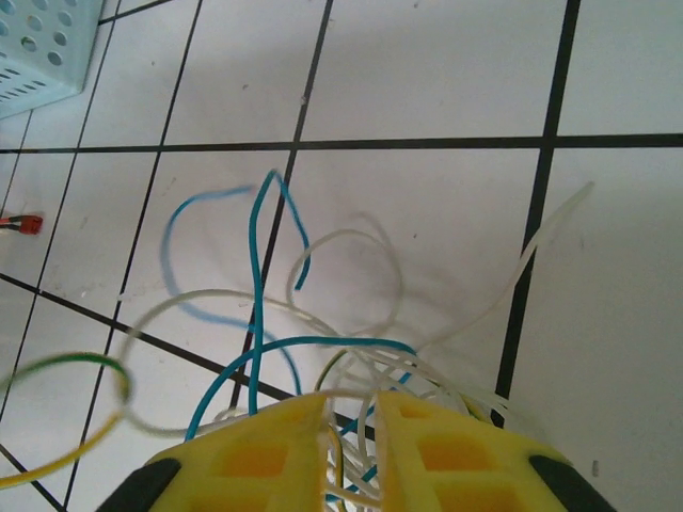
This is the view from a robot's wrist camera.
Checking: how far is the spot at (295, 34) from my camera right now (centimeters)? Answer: 19.4 cm, roughly.
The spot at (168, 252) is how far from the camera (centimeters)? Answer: It's about 21.4 cm away.
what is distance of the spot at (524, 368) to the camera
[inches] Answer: Roughly 4.6 in.
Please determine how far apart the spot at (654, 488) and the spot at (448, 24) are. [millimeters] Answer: About 153 mm apart.
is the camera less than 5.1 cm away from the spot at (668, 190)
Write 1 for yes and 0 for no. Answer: 0
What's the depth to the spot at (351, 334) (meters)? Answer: Somewhere near 0.149 m.
